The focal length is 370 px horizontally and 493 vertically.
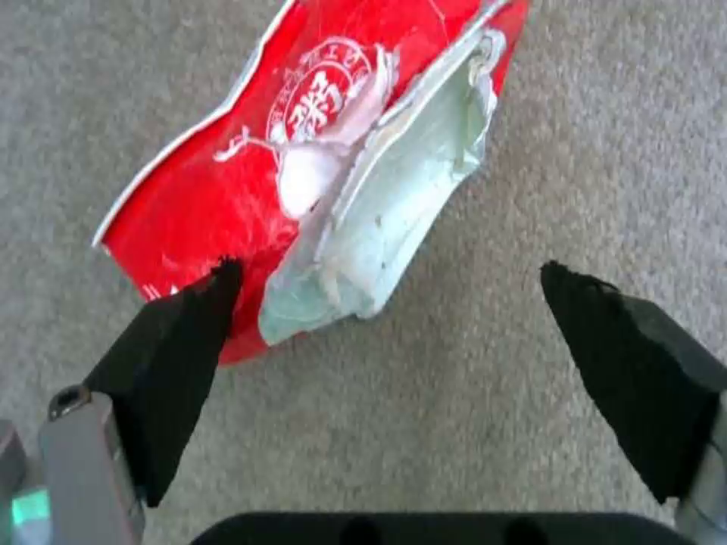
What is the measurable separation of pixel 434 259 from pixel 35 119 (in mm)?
158

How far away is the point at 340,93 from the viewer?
12.1cm

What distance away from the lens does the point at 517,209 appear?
0.154 metres

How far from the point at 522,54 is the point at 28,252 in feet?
0.675

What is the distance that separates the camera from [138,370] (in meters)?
0.074

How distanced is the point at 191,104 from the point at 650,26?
20.2 centimetres

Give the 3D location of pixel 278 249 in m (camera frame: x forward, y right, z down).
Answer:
(0.120, -0.028, -0.006)

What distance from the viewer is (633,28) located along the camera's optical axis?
0.542ft

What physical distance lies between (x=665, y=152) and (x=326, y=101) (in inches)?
6.03

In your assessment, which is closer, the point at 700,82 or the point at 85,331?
the point at 85,331

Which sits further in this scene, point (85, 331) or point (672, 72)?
point (672, 72)

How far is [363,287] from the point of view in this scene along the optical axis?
12.9 cm

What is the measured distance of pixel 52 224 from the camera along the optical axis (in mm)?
136

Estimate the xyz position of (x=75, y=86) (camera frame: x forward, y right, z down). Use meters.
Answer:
(0.140, -0.111, -0.054)

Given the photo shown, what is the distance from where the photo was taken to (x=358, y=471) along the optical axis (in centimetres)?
14.1

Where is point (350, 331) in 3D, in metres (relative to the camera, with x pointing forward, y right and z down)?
(0.145, -0.005, 0.017)

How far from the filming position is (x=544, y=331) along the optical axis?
152 mm

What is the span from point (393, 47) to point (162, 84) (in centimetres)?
9.1

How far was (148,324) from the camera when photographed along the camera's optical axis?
8.7cm

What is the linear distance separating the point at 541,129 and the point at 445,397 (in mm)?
95
